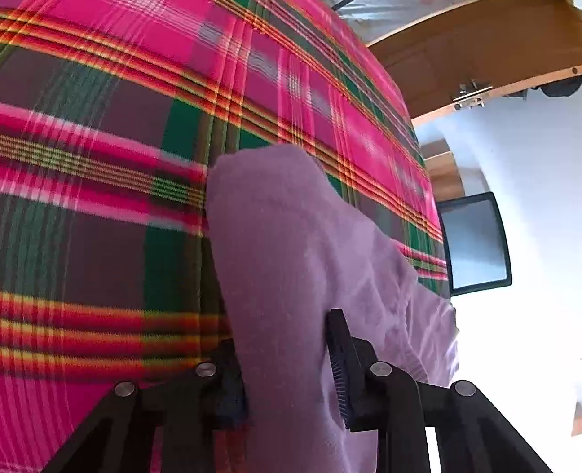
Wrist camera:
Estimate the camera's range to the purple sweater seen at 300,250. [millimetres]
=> approx. 111 millimetres
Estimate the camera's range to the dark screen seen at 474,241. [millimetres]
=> approx. 1042 millimetres
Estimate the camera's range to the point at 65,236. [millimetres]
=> approx. 83 millimetres
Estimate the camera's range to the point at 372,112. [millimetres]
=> approx. 374 millimetres
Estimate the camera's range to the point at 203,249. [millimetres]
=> approx. 131 millimetres
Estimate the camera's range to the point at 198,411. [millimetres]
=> approx. 61 millimetres
